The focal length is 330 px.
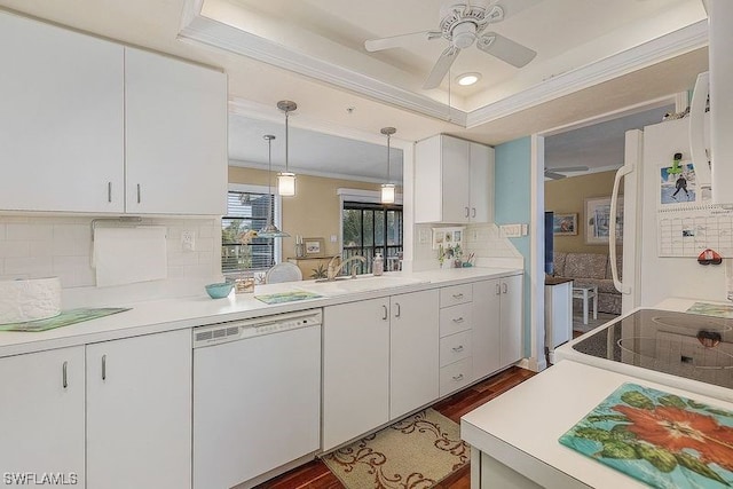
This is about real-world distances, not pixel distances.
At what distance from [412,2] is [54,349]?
2.22 metres

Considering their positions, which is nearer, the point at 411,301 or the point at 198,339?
the point at 198,339

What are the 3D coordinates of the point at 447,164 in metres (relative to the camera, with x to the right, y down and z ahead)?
(0.72, -0.71, 2.90)

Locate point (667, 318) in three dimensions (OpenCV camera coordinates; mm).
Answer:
(1216, 301, 1320)

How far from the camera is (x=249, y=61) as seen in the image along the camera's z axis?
1.68 meters

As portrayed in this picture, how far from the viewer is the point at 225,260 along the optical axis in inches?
216

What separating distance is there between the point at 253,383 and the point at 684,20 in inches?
115

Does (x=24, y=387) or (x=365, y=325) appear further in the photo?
(x=365, y=325)

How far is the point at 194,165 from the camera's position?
171 cm

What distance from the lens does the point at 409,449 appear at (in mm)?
1954

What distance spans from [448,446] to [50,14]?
292cm

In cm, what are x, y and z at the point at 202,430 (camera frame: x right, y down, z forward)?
(-74, 83, 146)

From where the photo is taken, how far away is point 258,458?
1.60 meters

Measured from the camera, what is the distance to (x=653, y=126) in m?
1.84

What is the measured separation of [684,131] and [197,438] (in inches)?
111

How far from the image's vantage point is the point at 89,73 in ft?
4.75

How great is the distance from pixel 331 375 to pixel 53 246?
1.54m

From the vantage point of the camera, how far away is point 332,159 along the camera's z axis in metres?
5.21

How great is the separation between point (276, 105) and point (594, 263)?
19.8 ft

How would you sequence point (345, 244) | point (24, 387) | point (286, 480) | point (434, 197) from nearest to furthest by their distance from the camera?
point (24, 387), point (286, 480), point (434, 197), point (345, 244)

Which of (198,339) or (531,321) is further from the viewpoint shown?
(531,321)

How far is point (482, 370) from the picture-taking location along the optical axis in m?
2.75

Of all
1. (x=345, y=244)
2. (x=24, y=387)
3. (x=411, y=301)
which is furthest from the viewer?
(x=345, y=244)
